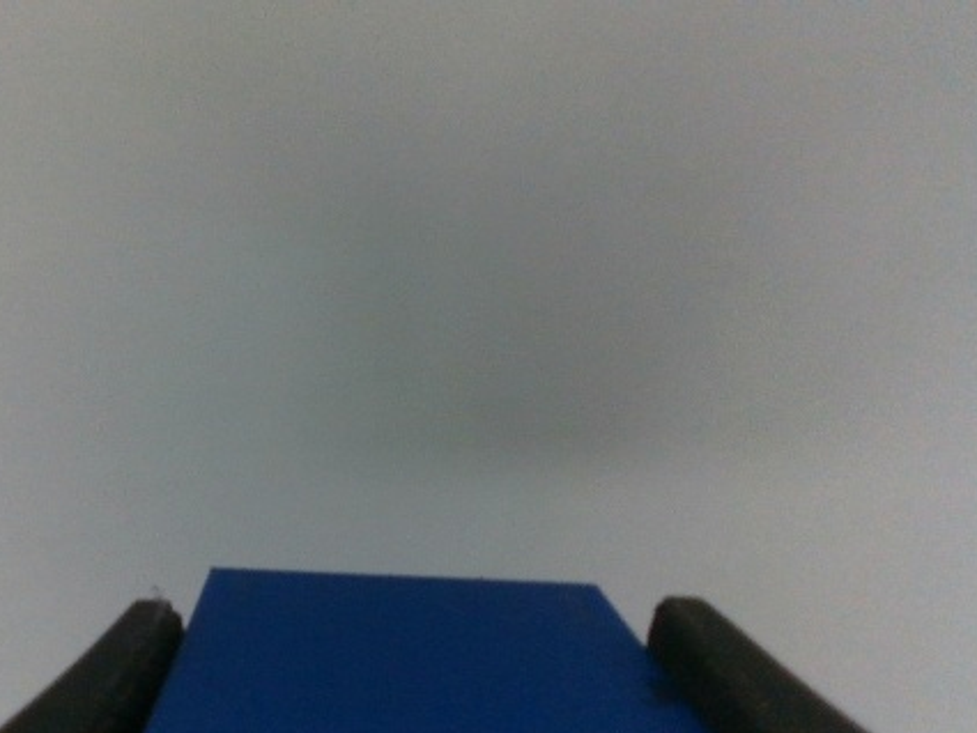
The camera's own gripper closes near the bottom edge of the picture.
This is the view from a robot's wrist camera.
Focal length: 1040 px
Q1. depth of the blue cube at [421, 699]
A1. 102 millimetres

